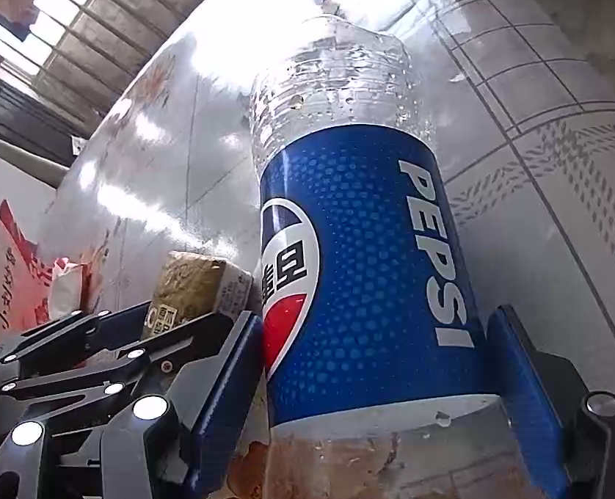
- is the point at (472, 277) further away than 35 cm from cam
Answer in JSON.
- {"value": false}
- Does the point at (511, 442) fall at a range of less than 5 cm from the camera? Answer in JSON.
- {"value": false}
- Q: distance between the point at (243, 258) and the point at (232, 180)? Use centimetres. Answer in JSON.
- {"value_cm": 6.3}
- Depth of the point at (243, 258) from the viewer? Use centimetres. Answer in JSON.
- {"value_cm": 24.2}
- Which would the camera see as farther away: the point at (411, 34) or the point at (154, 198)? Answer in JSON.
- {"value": "point at (154, 198)"}
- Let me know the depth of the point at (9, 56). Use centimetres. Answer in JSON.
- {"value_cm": 205.2}
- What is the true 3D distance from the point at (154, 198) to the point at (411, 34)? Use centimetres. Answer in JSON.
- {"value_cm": 24.4}
